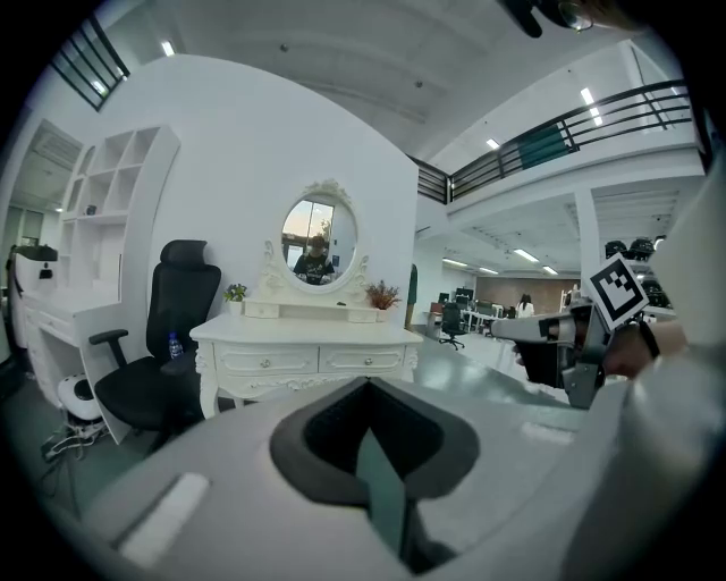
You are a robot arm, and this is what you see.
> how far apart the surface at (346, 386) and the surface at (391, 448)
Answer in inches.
Roughly 1.8 inches.
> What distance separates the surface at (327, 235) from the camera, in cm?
Roughly 101.9 centimeters.
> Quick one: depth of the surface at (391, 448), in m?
Roughly 0.076 meters.
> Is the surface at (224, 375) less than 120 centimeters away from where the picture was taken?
Yes.
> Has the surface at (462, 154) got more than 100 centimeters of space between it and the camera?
Yes.
